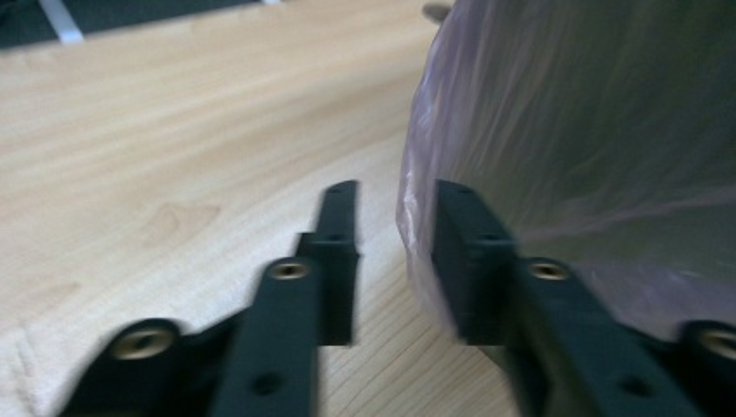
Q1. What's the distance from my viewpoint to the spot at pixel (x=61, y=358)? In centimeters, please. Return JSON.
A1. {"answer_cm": 13.9}

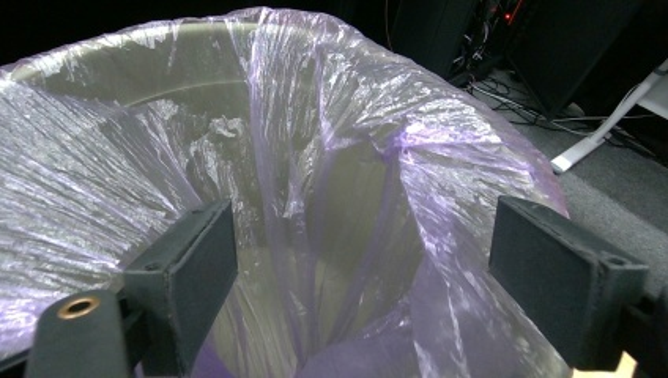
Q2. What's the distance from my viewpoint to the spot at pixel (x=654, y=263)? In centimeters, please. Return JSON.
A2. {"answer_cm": 120.0}

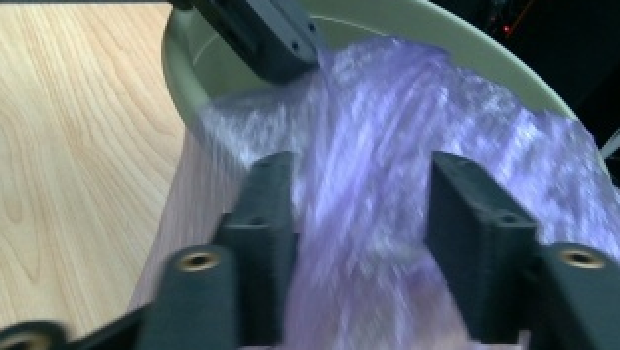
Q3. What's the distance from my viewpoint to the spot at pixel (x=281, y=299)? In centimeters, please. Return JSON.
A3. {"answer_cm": 7.5}

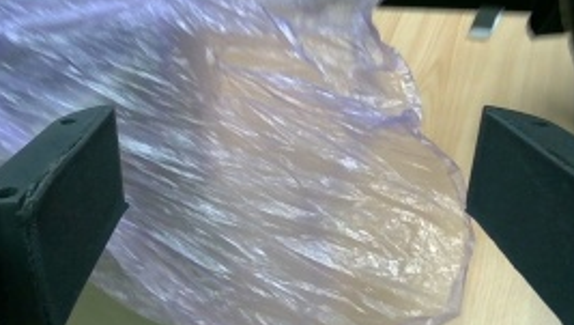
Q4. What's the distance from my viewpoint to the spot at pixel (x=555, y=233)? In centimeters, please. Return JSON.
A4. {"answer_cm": 7.8}

